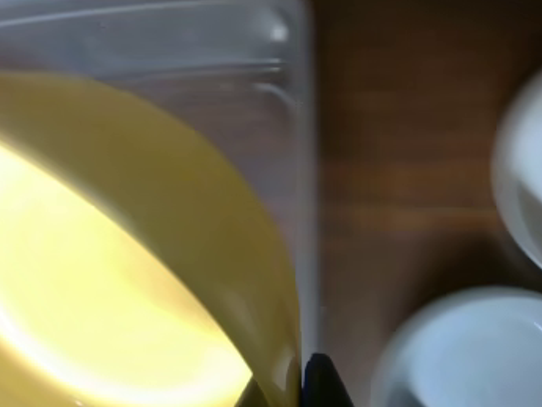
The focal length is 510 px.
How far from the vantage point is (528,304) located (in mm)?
256

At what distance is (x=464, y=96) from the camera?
27.6cm

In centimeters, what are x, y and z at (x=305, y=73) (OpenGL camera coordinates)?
(2.1, 7.6, -29.8)

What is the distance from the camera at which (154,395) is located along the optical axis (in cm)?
14.3

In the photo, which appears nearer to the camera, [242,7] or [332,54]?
[242,7]

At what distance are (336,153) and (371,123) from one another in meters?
0.026

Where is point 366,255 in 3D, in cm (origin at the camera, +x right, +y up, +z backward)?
(5.5, -3.0, -28.8)

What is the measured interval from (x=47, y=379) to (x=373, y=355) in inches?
7.48

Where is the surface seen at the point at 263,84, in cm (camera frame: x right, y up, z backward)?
(-0.4, 7.1, -30.4)

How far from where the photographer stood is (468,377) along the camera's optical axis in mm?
273

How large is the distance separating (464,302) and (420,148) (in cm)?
8.7

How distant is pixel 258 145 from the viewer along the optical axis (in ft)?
0.995

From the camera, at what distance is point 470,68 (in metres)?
0.276

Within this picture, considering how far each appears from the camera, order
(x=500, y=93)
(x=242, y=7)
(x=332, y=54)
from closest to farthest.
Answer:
1. (x=242, y=7)
2. (x=500, y=93)
3. (x=332, y=54)

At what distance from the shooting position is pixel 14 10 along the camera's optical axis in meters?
0.236

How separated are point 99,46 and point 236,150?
9.3cm

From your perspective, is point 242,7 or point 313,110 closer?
point 242,7

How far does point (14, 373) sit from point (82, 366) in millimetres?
18

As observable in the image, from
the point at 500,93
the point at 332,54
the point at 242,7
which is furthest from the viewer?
the point at 332,54

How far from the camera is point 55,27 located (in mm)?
250

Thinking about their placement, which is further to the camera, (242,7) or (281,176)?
(281,176)

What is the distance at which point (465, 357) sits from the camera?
0.898 feet
